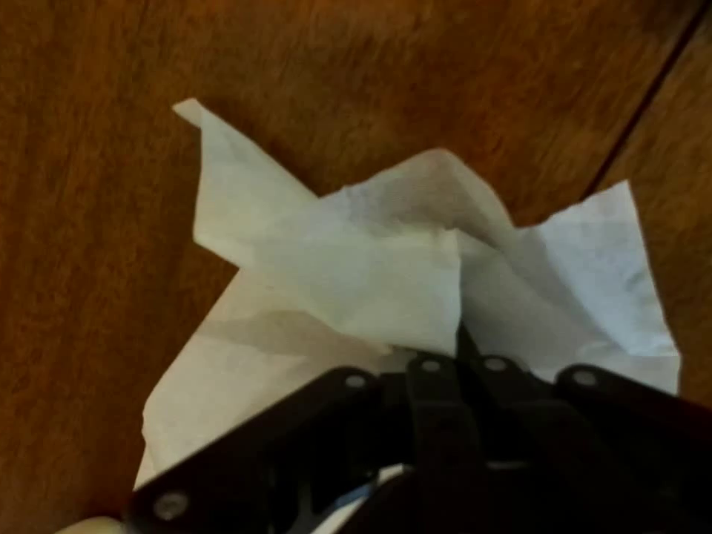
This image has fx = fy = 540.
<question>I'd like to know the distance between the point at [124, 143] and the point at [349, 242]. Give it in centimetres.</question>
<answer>7.7 cm</answer>
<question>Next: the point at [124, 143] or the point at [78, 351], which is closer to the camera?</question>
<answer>the point at [124, 143]</answer>
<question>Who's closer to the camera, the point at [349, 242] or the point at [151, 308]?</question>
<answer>the point at [349, 242]</answer>
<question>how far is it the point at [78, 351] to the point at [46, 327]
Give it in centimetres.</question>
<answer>1.4 cm</answer>
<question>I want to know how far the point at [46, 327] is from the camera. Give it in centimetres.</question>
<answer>19.1 cm</answer>
